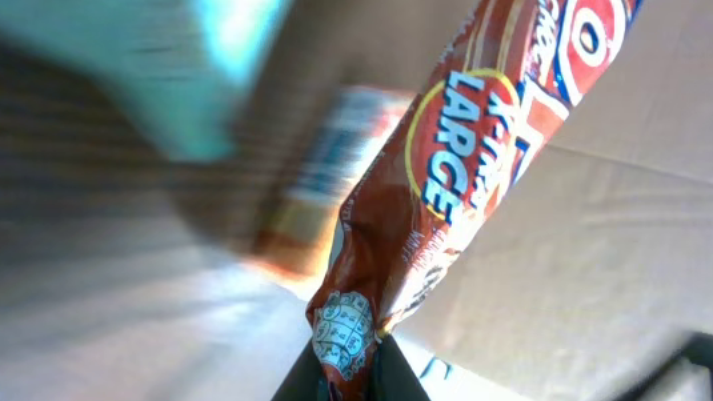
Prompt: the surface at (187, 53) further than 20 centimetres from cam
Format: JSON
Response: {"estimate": false}

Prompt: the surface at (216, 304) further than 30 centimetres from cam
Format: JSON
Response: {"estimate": false}

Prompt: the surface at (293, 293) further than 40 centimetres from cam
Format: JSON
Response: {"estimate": false}

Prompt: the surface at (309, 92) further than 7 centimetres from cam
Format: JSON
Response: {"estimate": true}

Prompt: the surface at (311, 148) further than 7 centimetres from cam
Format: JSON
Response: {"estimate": true}

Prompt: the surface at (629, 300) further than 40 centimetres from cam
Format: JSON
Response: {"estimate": true}

